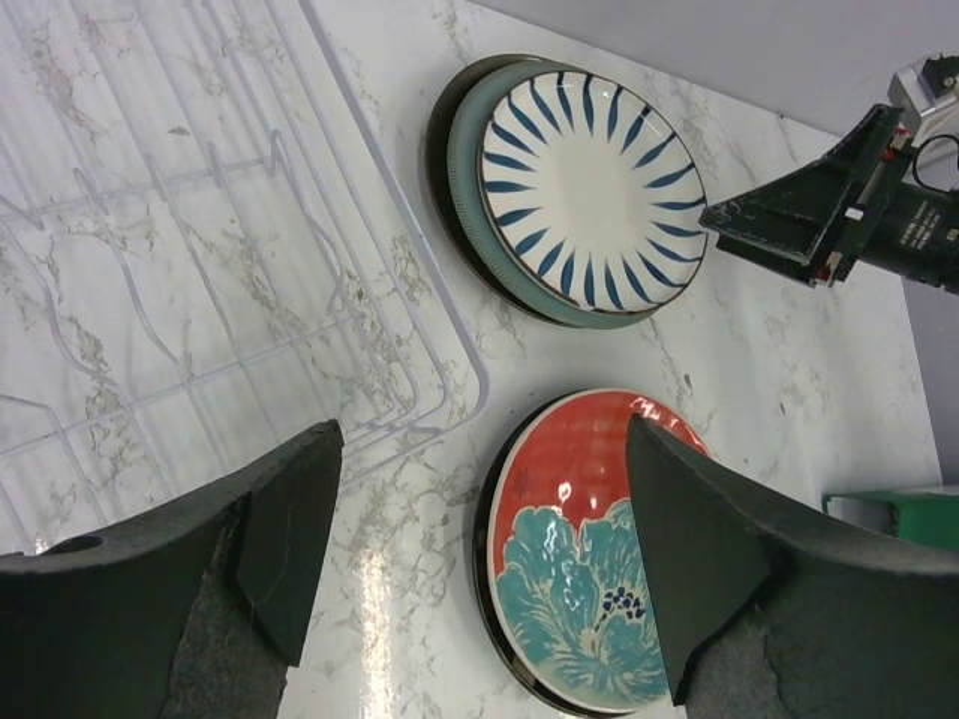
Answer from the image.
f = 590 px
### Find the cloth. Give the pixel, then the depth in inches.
no cloth visible

### At which pixel can you see a black-rimmed plate, and how far away, in inches?
<489, 554>, 14 inches

### I need to know whether the grey-teal plate near <465, 164> is less than 20 inches from the hand's fingertips.
yes

